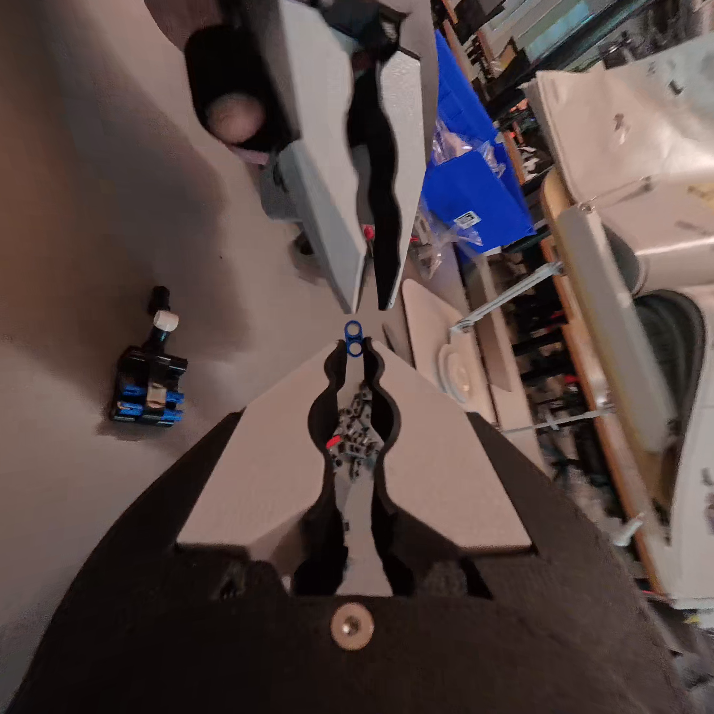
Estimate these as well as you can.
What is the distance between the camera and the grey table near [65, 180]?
173 mm

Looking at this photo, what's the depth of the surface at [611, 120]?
364 mm

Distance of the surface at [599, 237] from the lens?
304 mm

